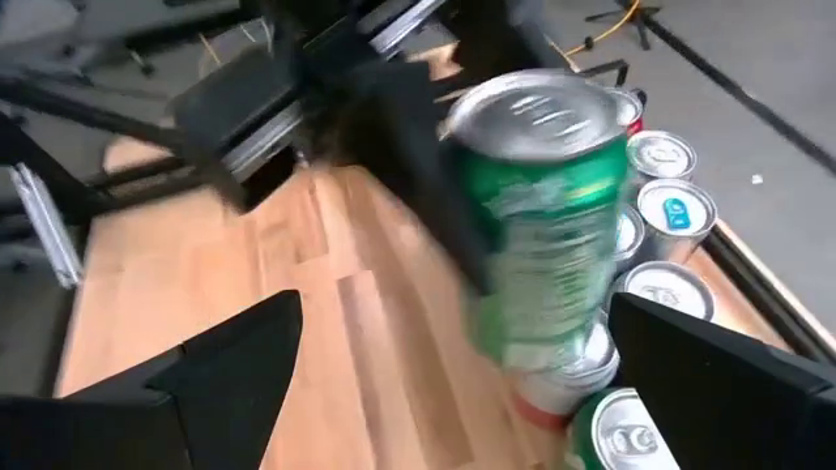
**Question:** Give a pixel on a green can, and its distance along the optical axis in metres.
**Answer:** (549, 222), 0.134 m

